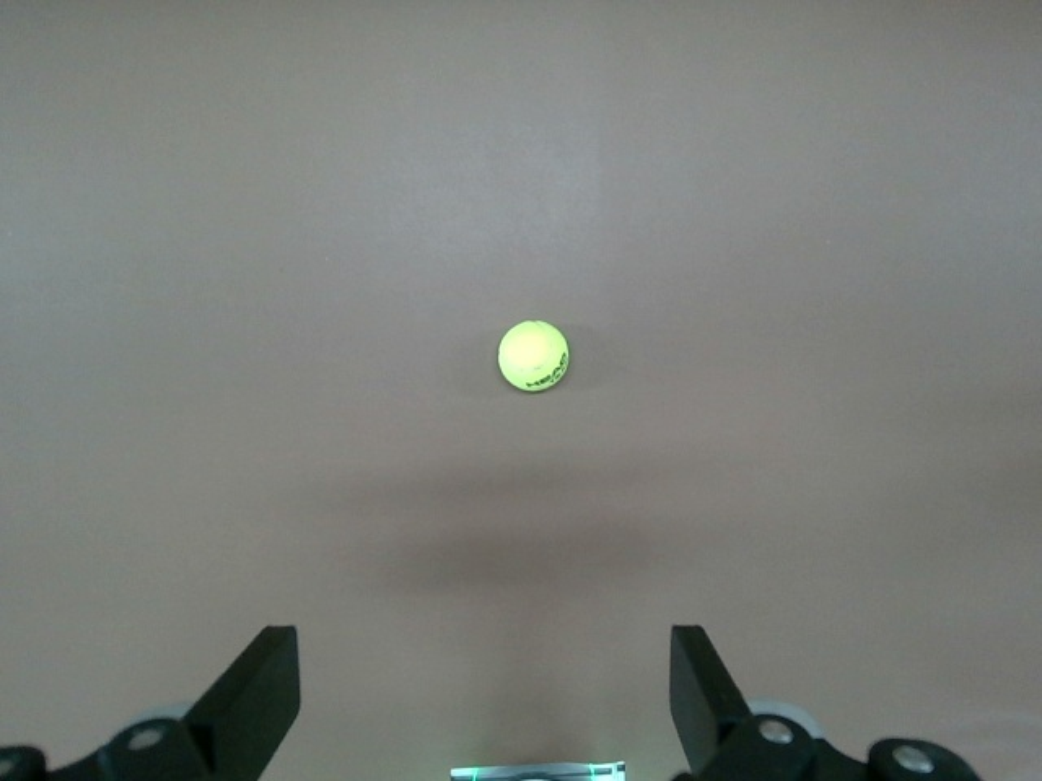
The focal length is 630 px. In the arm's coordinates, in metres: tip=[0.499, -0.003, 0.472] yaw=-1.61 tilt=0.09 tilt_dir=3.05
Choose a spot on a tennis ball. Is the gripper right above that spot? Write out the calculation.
Tennis ball: at (534, 355)
Spot straight below the gripper: (517, 383)
Gap right in the image ≈ 0.017 m
Gap up in the image ≈ 0.027 m
Image right, in the arm's axes = (cos(yaw), sin(yaw)) = (cos(-1.61), sin(-1.61)) = (-0.039, -0.999)
Image up, in the arm's axes = (-sin(yaw), cos(yaw)) = (0.999, -0.039)
Move = gap right × image right + gap up × image up = 0.017 × (-0.039, -0.999) + 0.027 × (0.999, -0.039) = (0.026, -0.018) m
New position = tip + move = (0.499, -0.003) + (0.026, -0.018) = (0.525, -0.021) m
Distance to move = √(0.026² + (-0.018)²) = 0.032 m
Lined up (within 0.02 m)? 0.032 ≥ 0.02, so no
